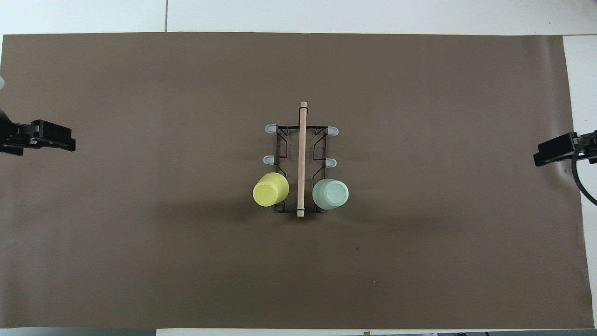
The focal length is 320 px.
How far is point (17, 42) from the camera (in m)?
0.912
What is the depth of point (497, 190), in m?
0.847
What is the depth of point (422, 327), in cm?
81.1
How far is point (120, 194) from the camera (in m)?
0.847
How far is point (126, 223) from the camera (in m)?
0.839
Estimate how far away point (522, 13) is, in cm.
91.2
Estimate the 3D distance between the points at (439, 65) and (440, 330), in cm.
70.1
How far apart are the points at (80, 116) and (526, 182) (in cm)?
121.6
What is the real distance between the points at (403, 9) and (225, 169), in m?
0.675
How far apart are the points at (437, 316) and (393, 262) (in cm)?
17.1
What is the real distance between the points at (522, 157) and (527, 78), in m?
0.226
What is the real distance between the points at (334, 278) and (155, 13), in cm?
88.5
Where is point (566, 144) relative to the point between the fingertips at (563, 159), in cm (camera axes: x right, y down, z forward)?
-6.8, -1.8, -8.8
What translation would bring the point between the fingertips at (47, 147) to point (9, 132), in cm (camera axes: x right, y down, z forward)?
3.5, -1.3, -11.2
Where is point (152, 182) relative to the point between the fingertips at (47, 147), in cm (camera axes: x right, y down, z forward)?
4.6, 7.3, 29.5
